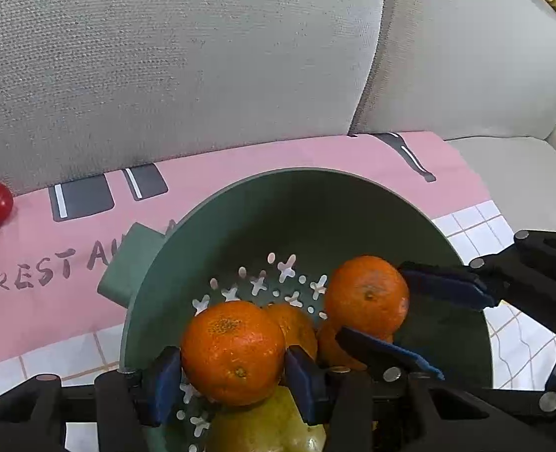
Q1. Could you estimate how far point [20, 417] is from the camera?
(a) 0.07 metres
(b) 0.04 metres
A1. a

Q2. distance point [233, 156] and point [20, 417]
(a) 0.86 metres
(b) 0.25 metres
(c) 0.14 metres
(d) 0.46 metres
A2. b

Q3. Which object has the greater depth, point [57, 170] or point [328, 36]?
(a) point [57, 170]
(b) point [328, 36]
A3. b

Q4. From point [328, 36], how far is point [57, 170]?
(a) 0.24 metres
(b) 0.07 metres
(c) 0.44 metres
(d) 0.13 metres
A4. a

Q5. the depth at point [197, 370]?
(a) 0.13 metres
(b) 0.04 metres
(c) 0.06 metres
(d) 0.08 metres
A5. a

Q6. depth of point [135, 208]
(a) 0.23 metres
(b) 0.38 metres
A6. a

